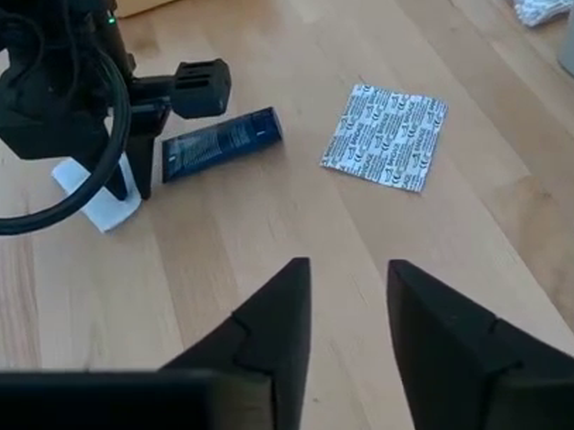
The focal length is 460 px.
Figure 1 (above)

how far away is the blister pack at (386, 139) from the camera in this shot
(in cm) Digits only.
36.6
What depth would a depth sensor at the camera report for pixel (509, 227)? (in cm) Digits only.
31.7
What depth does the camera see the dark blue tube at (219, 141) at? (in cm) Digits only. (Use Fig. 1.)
36.8
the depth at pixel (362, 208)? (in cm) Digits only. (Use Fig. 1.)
34.1
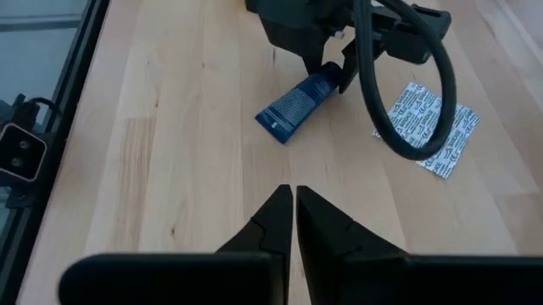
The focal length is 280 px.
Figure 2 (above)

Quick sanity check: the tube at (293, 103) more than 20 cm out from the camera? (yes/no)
yes
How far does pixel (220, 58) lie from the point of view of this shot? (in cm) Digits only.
34.3
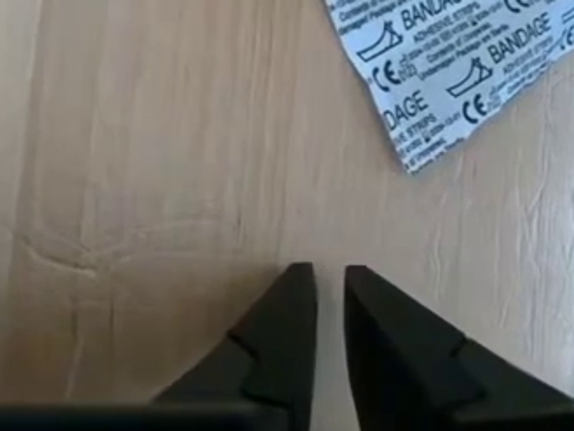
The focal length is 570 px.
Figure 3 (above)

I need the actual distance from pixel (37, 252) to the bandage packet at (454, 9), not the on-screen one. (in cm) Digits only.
10.4
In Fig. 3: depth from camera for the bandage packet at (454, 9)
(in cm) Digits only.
13.0
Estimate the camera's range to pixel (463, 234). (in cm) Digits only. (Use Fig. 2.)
24.2
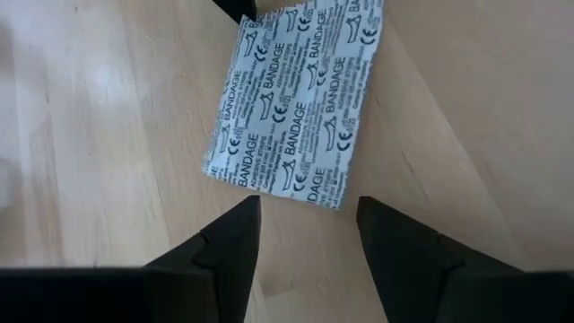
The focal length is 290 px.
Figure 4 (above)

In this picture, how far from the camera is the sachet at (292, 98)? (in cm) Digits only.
13.0
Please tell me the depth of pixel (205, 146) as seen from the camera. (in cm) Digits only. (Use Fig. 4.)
15.0
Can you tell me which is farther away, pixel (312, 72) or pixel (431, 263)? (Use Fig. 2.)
pixel (312, 72)
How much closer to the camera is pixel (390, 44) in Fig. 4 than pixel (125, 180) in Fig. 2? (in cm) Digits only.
15.6
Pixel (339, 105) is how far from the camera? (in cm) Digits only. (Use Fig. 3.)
11.7
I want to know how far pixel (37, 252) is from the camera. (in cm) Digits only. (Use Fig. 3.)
8.9
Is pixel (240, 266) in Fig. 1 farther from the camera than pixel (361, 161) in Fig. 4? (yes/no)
yes
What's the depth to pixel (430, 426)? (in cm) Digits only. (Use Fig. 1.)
7.9
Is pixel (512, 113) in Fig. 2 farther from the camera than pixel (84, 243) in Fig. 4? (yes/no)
yes
